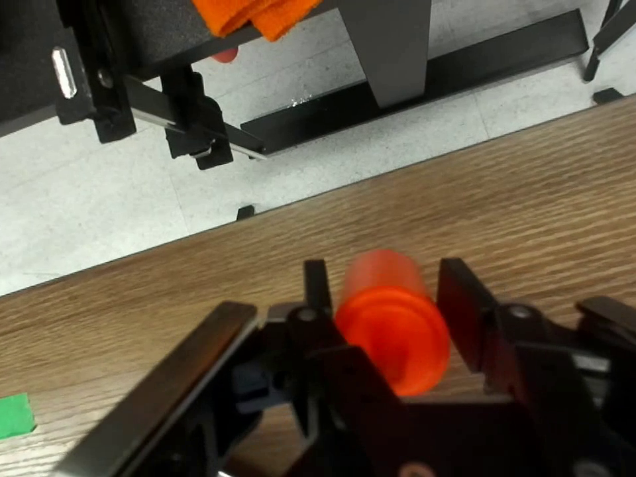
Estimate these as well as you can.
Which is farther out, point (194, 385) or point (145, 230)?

point (145, 230)

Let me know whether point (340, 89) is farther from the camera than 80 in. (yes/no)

no

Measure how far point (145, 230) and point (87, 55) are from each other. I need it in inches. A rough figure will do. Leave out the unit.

35

